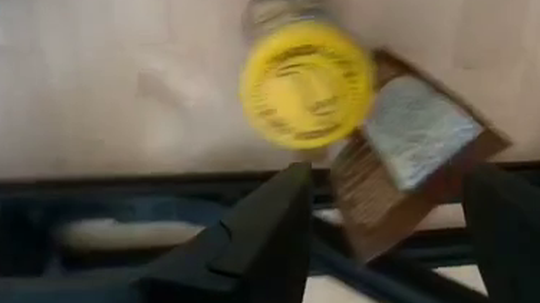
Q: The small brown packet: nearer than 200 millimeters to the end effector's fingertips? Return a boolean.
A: true
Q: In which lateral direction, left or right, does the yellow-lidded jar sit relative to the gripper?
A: left
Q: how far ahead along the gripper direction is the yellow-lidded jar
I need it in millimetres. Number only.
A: 63
